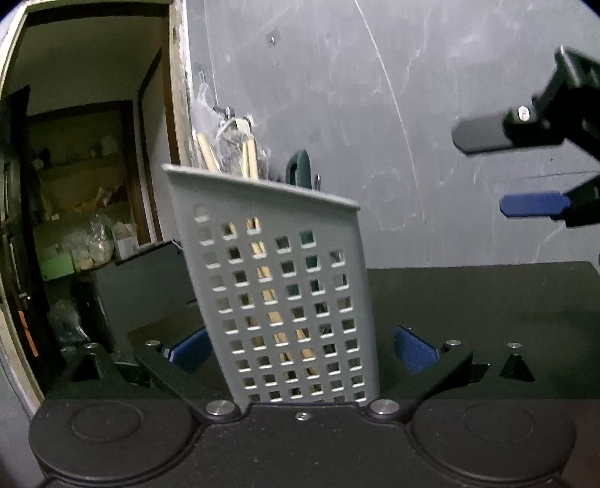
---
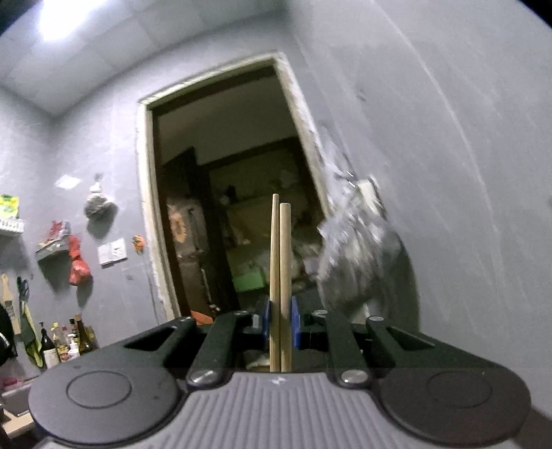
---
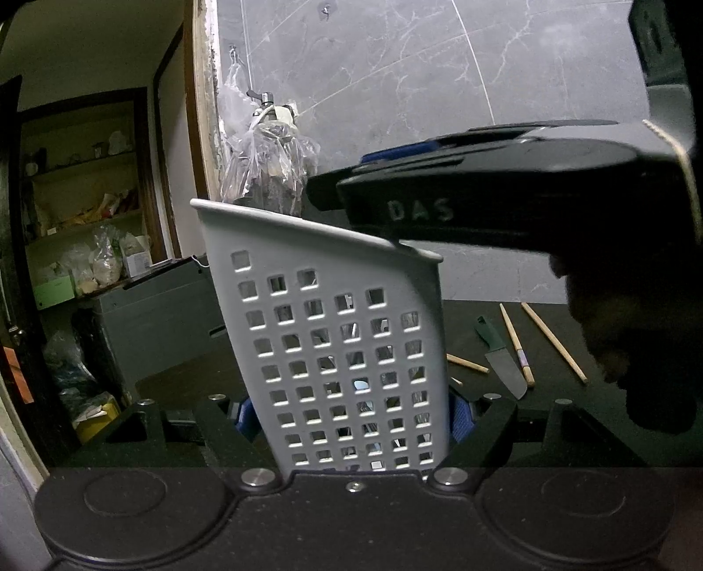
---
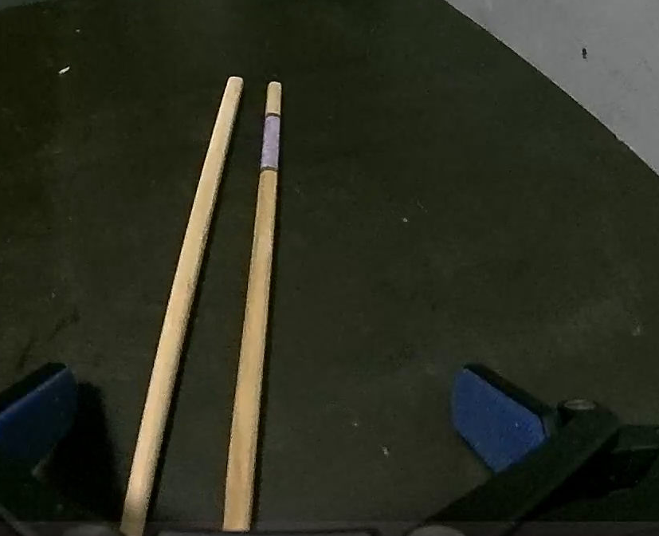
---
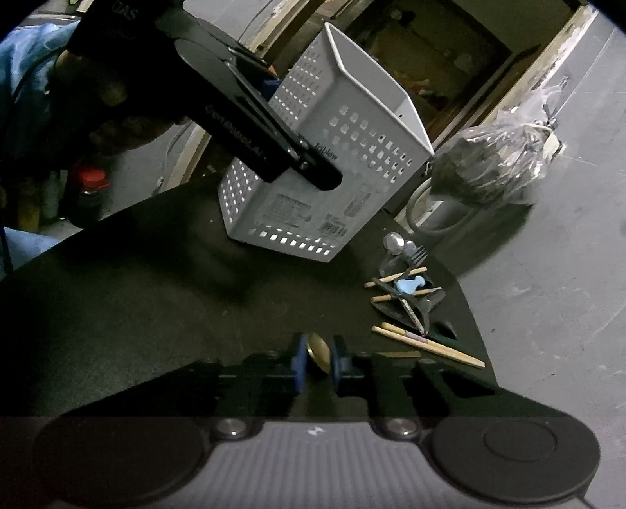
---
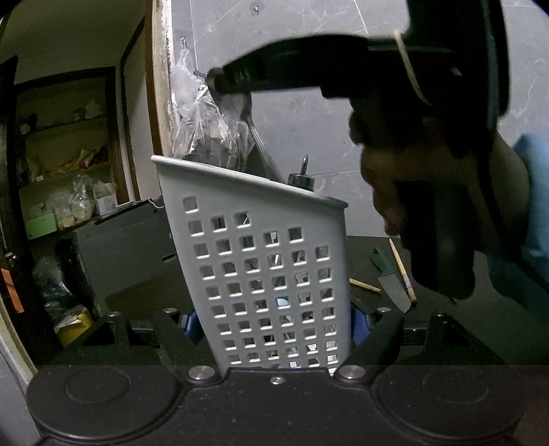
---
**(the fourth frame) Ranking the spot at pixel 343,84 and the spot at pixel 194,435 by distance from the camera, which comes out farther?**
spot at pixel 343,84

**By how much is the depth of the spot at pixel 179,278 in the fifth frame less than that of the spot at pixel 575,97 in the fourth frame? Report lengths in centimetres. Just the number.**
14.4

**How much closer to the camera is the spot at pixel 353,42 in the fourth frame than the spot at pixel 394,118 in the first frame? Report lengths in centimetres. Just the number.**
16.0

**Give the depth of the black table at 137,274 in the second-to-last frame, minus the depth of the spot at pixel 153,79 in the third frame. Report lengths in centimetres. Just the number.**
-124.0

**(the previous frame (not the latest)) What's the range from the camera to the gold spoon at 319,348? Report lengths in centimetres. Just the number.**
17.7

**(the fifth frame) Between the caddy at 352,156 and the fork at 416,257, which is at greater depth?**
fork

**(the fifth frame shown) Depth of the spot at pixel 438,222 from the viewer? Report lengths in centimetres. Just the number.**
79.5

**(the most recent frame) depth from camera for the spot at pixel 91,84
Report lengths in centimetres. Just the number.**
134.6

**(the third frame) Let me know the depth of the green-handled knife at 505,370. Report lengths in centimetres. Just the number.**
28.7

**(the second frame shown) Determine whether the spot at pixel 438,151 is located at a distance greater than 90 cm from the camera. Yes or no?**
no

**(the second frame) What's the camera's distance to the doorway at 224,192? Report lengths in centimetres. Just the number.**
234.5

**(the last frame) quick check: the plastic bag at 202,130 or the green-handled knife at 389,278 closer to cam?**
green-handled knife

